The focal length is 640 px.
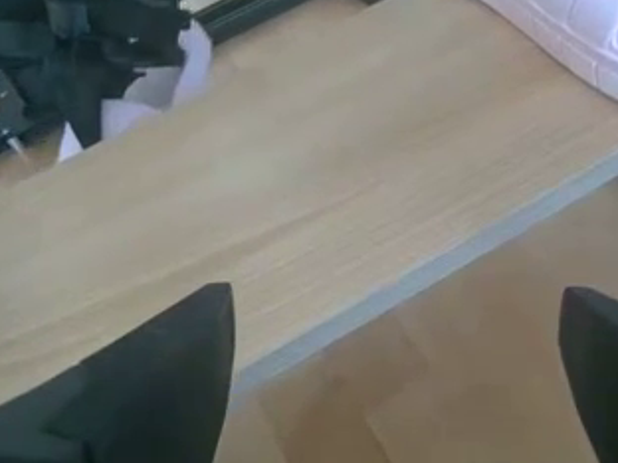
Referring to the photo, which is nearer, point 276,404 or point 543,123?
point 543,123

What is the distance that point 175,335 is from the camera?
0.089 meters

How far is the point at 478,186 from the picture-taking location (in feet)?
0.807

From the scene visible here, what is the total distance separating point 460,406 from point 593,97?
173 mm

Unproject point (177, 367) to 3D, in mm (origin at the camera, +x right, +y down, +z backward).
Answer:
(-17, 18, -86)

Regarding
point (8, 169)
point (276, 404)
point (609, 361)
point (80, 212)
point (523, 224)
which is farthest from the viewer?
point (8, 169)

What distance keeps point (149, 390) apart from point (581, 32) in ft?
0.769

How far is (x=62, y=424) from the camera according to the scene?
0.212 ft

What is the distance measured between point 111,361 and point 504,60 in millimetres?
272

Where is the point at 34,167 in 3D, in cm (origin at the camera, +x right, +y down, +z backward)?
(-29.1, -6.9, -69.0)

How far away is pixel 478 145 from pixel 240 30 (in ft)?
1.856

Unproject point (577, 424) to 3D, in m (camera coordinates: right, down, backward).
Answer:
(0.134, 0.096, -0.314)

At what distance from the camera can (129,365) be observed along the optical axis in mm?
79

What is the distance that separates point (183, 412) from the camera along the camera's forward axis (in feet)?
0.295

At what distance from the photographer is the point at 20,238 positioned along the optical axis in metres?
0.317

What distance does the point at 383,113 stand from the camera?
30.4 centimetres

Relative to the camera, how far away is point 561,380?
33.4cm

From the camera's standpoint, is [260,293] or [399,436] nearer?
[260,293]

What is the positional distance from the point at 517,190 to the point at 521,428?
0.146 m

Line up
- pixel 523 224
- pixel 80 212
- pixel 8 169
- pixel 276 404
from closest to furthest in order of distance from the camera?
pixel 523 224, pixel 80 212, pixel 276 404, pixel 8 169

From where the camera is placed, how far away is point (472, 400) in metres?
0.341

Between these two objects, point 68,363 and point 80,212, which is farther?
point 80,212

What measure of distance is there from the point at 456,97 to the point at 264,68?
13.0 centimetres
